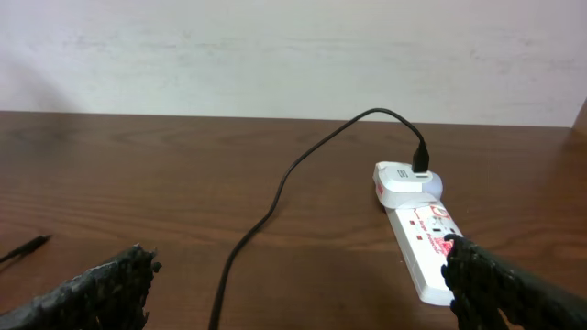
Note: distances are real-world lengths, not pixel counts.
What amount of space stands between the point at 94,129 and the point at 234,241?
1.381ft

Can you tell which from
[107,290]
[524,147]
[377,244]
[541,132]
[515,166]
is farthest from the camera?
[541,132]

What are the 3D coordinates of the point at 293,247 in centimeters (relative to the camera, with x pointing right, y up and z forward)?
(0.3, -9.0, 31.7)

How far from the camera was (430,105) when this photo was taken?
607 mm

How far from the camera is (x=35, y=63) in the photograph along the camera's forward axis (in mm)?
573

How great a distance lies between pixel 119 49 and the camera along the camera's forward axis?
1.824 ft

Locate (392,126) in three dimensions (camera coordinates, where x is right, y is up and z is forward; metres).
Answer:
(0.198, 0.073, 0.580)

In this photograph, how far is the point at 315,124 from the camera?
1.922ft

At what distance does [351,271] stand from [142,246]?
0.726 feet

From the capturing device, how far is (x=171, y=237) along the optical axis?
329mm

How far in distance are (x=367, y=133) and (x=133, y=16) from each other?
0.470m

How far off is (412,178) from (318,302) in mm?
172

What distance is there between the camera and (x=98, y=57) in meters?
0.564

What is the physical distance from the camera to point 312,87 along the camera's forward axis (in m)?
0.588

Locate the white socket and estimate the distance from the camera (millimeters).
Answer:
(424,247), 293 millimeters

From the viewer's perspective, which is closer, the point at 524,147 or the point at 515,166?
the point at 515,166

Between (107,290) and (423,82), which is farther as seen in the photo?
(423,82)

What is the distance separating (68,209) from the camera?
14.52 inches
